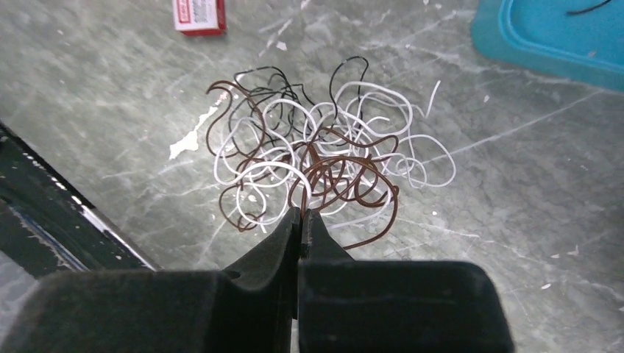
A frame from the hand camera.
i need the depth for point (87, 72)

11.8 inches, roughly.

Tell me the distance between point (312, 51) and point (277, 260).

Around 8.9 inches.

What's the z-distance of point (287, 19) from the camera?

10.5 inches.

